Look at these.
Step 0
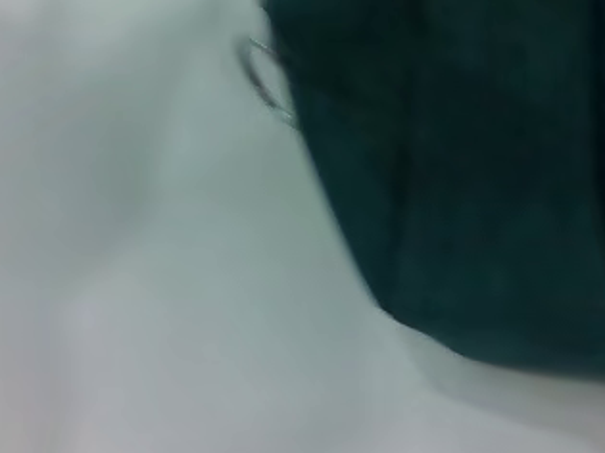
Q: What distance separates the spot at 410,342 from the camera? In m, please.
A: 0.328 m
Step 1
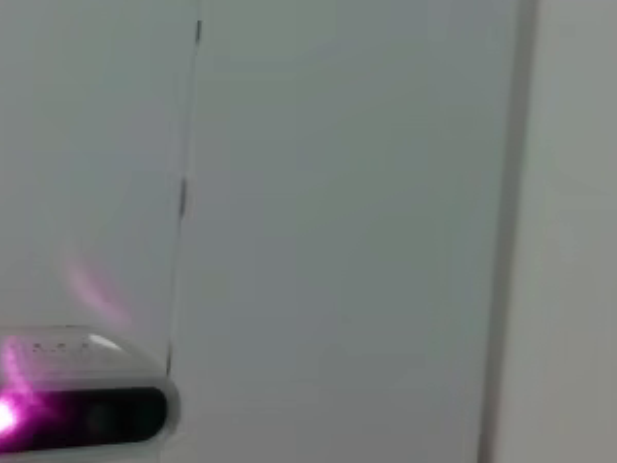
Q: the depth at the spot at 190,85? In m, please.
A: 1.336 m
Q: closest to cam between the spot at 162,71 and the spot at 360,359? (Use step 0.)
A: the spot at 360,359
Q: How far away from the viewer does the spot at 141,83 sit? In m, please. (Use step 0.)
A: 0.391 m
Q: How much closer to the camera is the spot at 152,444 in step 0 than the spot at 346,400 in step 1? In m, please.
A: 1.049 m
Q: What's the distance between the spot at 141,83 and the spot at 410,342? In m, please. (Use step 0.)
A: 0.133 m
